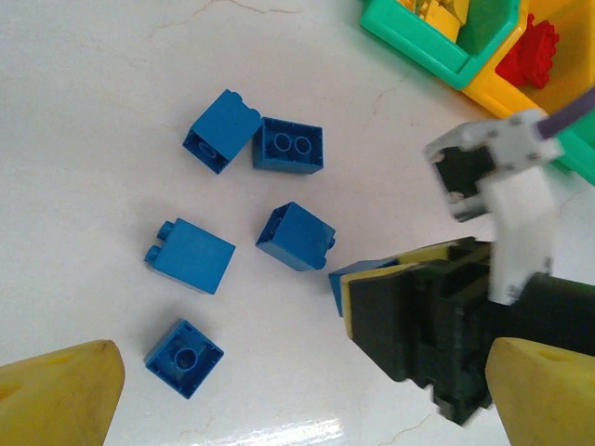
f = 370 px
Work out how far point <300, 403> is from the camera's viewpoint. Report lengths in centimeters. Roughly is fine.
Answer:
It's roughly 26 cm from the lens.
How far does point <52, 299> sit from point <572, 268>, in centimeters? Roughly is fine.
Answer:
Roughly 52 cm.
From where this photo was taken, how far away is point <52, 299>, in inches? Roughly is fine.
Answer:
I'd estimate 8 in.
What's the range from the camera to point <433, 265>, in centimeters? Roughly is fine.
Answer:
18 cm, roughly.
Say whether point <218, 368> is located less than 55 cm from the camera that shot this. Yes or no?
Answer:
yes
